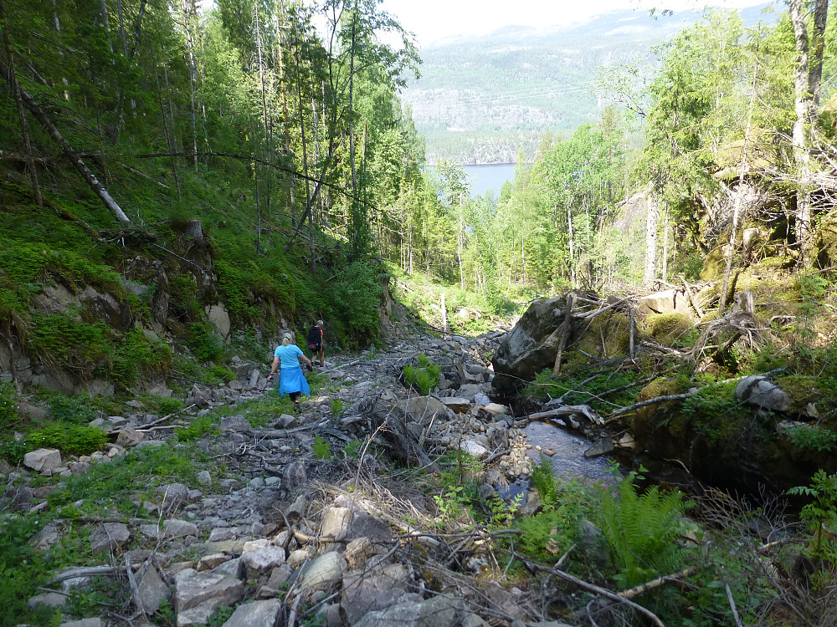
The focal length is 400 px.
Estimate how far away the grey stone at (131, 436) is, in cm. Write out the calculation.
Opposite edges: (117, 437), (144, 437)
True size ≈ 34.6 cm
Apparent size = 144 − 117 = 27 px
Depth = focal length × true size / apparent size = 400 × 34.6 / 27 = 512.6 cm
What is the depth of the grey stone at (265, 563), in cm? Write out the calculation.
Opposite edges: (243, 567), (284, 551)
True size ≈ 33.1 cm
Apparent size = √((284 − 243)² + (567 − 551)²) = 44 px
Depth = focal length × true size / apparent size = 400 × 33.1 / 44 = 300.9 cm
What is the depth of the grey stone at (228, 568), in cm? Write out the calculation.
Opposite edges: (212, 569), (242, 576)
True size ≈ 22.9 cm
Apparent size = √((242 − 212)² + (576 − 569)²) = 31 px
Depth = focal length × true size / apparent size = 400 × 22.9 / 31 = 295.5 cm
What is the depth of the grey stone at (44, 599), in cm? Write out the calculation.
Opposite edges: (27, 601), (66, 600)
True size ≈ 24.6 cm
Apparent size = √((66 − 27)² + (601 − 600)²) = 39 px
Depth = focal length × true size / apparent size = 400 × 24.6 / 39 = 252.3 cm
